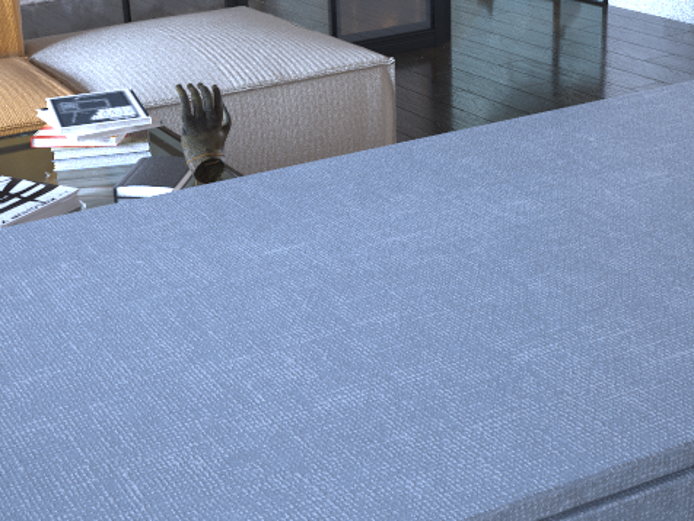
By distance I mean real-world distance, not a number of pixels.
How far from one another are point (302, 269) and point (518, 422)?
0.29 meters

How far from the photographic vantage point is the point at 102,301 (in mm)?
986

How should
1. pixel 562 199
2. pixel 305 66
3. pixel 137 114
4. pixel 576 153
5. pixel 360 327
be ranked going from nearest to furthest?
1. pixel 360 327
2. pixel 562 199
3. pixel 576 153
4. pixel 137 114
5. pixel 305 66

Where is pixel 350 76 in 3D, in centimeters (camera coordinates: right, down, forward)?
(1, -52, 371)

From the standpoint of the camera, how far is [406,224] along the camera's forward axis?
1.11 metres

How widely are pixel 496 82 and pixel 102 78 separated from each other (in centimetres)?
170

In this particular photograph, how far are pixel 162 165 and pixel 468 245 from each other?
1.65m

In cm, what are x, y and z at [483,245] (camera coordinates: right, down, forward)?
(11, -1, 106)

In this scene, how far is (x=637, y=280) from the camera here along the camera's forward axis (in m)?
0.98

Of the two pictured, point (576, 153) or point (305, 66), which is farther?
point (305, 66)

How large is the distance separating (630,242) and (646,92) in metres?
0.45

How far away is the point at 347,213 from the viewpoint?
3.75 feet

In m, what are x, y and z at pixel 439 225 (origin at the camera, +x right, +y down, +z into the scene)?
(0.08, -0.03, 1.10)

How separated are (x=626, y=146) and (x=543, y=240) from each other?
0.86ft

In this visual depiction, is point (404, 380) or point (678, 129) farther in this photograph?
point (678, 129)

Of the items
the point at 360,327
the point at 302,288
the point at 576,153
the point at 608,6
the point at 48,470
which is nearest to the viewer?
the point at 48,470

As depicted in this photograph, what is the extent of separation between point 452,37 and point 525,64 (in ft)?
1.92

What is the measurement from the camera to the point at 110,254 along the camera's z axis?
1.08 meters

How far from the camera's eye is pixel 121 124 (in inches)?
107

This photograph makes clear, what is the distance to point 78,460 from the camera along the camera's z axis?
77 cm

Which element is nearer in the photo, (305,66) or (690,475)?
(690,475)

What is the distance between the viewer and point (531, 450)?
0.76 m

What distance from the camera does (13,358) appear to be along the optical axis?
0.90 meters
